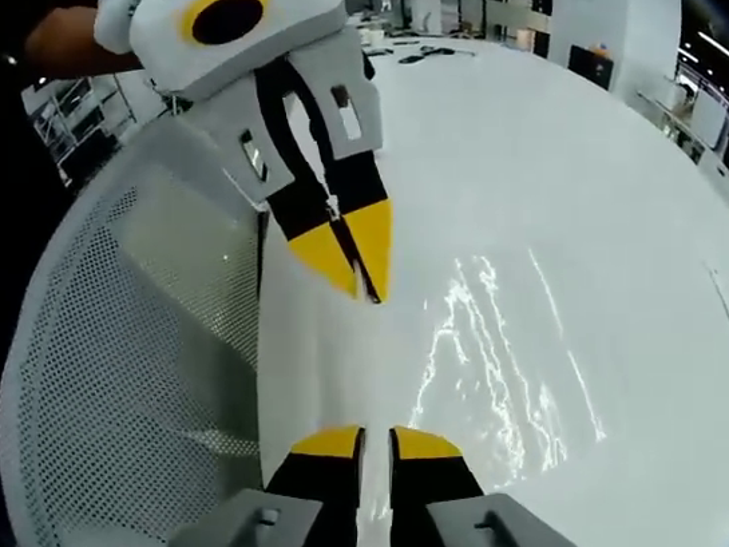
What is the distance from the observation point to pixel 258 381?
6.89 inches

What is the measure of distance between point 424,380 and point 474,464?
0.209 feet

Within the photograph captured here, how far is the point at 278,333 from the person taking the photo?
0.640 feet

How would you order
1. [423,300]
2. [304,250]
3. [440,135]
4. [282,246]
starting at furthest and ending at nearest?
[440,135]
[282,246]
[423,300]
[304,250]

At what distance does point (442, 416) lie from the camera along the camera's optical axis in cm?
15.1

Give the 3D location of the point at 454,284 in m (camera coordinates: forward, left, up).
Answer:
(0.205, -0.067, -0.008)

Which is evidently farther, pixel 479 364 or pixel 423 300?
pixel 423 300

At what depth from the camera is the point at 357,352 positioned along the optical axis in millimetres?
182

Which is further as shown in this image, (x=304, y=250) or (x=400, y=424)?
(x=400, y=424)

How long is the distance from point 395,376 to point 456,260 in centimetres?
10.5

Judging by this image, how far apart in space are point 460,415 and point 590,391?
0.103 metres

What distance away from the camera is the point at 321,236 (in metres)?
0.128

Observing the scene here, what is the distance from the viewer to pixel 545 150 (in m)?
0.315

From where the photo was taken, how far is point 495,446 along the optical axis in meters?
0.135

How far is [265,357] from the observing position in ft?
0.608

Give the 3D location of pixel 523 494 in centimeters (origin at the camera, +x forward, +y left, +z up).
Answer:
(11.2, -9.7, -13.3)

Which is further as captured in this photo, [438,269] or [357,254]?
[438,269]

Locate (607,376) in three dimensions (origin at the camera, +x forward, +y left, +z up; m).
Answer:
(0.143, -0.183, -0.074)

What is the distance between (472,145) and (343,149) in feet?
0.921

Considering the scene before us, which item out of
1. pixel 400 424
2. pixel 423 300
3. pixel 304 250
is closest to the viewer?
pixel 304 250

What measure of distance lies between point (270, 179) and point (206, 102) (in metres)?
0.051

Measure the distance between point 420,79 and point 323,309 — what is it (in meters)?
0.575

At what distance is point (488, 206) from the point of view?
0.251m
